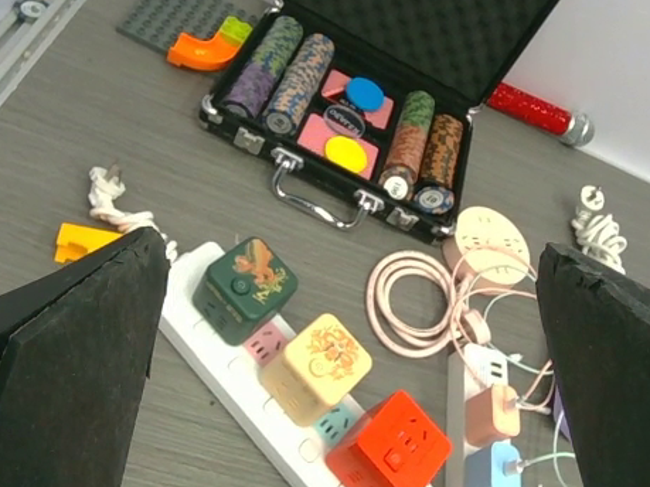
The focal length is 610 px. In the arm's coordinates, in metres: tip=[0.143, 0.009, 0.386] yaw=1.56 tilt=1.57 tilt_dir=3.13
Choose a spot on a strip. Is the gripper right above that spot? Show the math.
Strip: pixel (234, 382)
Where the gripper would land: below the image
Error right in the image ≈ 0.053 m
Error up in the image ≈ 0.102 m
Image right, in the arm's axes = (cos(yaw), sin(yaw)) = (cos(1.56), sin(1.56)) = (0.011, 1.000)
Image up, in the arm's axes = (-sin(yaw), cos(yaw)) = (-1.000, 0.011)
Move = error right × image right + error up × image up = 0.053 × (0.011, 1.000) + 0.102 × (-1.000, 0.011) = (-0.101, 0.054) m
Goal = tip + move = (0.143, 0.009) + (-0.101, 0.054) = (0.042, 0.063) m
Length of the move = √((-0.101)² + 0.054²) = 0.115 m
Lined up (within 0.02 m)? 0.115 ≥ 0.02, so no
